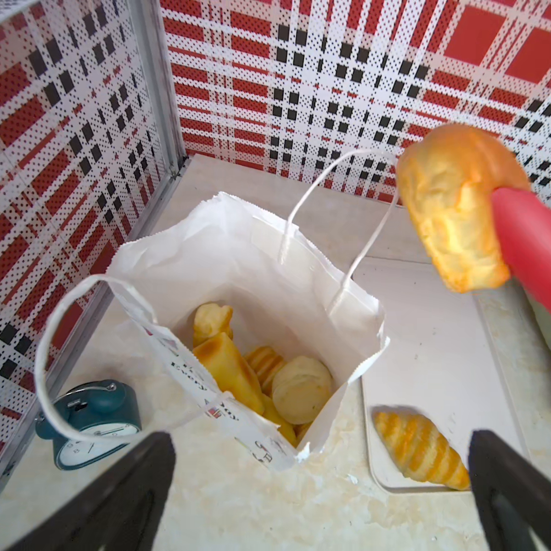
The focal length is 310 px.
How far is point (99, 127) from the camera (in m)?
0.47
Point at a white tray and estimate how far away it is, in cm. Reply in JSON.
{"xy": [435, 373], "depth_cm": 53.9}
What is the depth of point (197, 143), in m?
0.71
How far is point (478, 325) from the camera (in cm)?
61.5
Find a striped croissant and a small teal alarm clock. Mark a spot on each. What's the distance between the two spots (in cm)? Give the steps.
Striped croissant: pixel (425, 460), depth ≈ 41.7 cm
Small teal alarm clock: pixel (98, 406), depth ≈ 34.0 cm
Offset across the image ≈ 40.0 cm
Depth offset = 41.7 − 34.0 = 7.7 cm
Distance = √(offset across the image² + depth offset²) = √(40.0² + 7.7²) = 40.7 cm
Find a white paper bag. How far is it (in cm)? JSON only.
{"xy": [236, 257], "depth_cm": 36.1}
